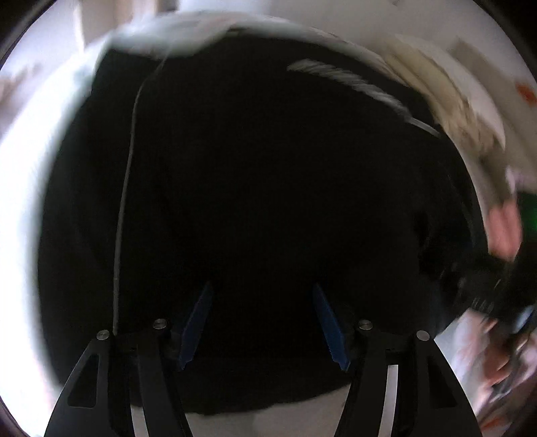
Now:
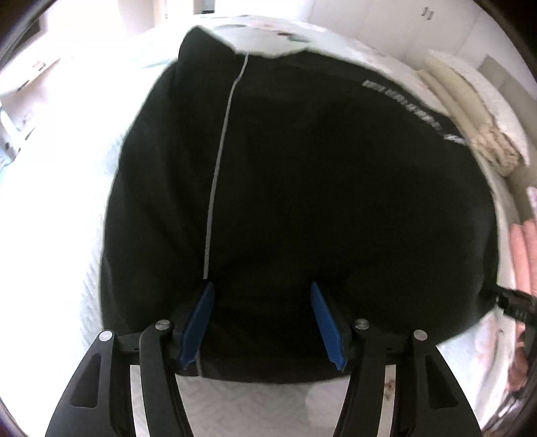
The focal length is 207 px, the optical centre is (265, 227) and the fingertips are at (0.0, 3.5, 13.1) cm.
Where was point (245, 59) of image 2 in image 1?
[160, 64]
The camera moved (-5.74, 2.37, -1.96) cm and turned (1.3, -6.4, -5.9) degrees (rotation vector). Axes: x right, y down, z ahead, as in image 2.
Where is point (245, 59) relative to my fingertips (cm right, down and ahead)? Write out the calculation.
Same point in image 1: (160, 64)
Lens distortion: too large to triangulate
Depth ≈ 17.3 cm
Right of the camera ≈ -2.3 cm
Down from the camera ≈ -18.7 cm
From the fingertips = (right, down, depth) - fingertips = (-2.3, -18.7, 17.3) - (0.0, 3.5, 13.1) = (-2.3, -22.2, 4.2) cm
Would closing now pinch that exact spot? no
